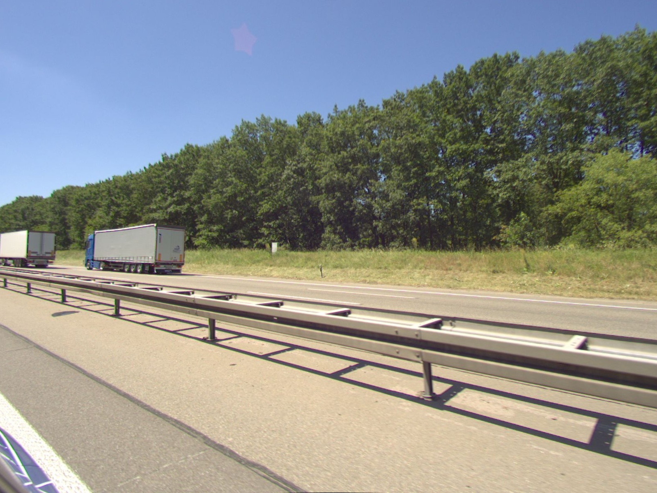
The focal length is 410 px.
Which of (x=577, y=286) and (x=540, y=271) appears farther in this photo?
(x=540, y=271)

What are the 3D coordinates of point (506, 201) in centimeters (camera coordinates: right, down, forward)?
(1551, -382, 3547)

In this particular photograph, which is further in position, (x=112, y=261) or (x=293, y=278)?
(x=112, y=261)

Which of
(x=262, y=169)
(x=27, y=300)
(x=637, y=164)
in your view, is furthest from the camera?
(x=262, y=169)

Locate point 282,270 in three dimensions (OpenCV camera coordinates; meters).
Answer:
(-4.00, 2.05, 35.63)

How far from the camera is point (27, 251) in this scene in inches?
1708

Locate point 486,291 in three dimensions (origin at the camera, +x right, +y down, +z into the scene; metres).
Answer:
(8.58, 2.35, 22.17)

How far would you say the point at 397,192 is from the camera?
141ft

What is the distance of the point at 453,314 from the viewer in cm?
1110

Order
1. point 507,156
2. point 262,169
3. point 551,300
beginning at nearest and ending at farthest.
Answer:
point 551,300, point 507,156, point 262,169

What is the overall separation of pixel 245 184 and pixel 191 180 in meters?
8.96

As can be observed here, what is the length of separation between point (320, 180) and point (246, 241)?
15.6 metres

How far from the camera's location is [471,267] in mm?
25257

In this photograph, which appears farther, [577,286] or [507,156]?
[507,156]

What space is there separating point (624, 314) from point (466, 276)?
1225 cm

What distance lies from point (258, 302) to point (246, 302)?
0.43 m

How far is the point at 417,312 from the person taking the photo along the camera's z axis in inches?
452

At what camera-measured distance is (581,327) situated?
9.03 metres

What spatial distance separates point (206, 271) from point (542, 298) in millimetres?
32871

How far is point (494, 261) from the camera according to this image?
82.1 feet

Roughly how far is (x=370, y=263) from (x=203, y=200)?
4264 centimetres

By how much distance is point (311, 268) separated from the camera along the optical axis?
33748 millimetres

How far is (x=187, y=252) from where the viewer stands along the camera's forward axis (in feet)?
109
